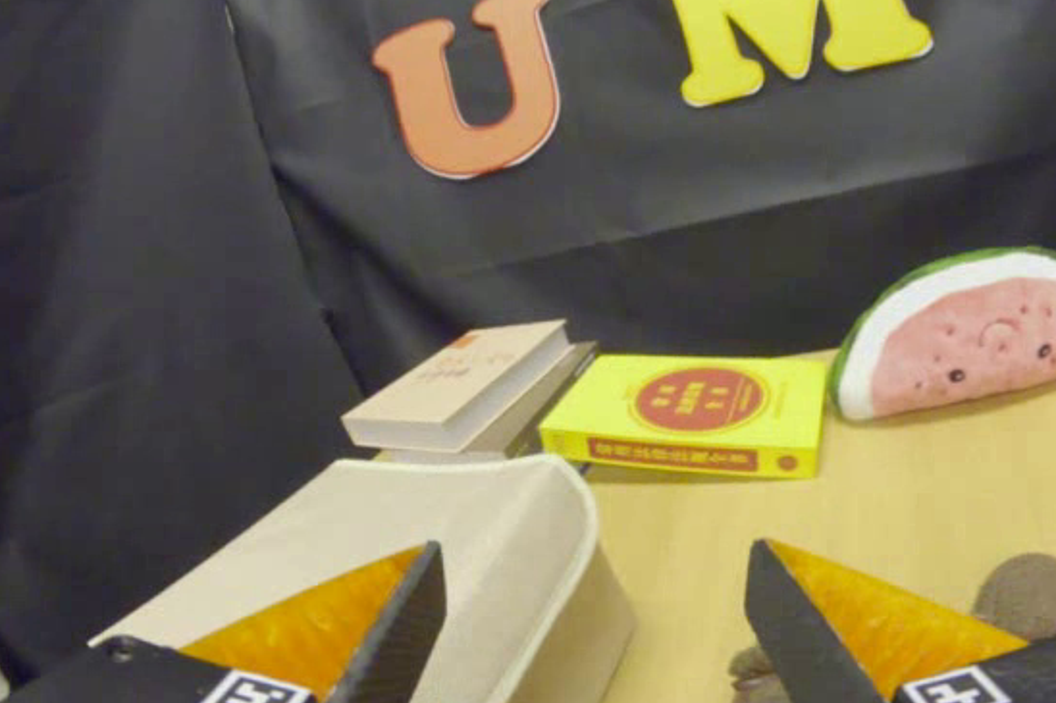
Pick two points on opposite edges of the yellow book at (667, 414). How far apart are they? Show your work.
Physical size ≈ 25.5 cm
Opposite edges: (550, 412), (822, 418)
Apparent size = √((822 − 550)² + (418 − 412)²) = 272 px
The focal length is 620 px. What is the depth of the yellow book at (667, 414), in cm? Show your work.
Depth = focal length × physical size / apparent size = 620 × 25.5 / 272 = 58.1 cm
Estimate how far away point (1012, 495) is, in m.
0.37
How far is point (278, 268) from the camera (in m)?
1.07
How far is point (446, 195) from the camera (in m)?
1.00
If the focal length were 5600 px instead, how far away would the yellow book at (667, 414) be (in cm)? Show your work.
Depth = focal length × physical size / apparent size = 5600 × 25.5 / 272 = 525.0 cm
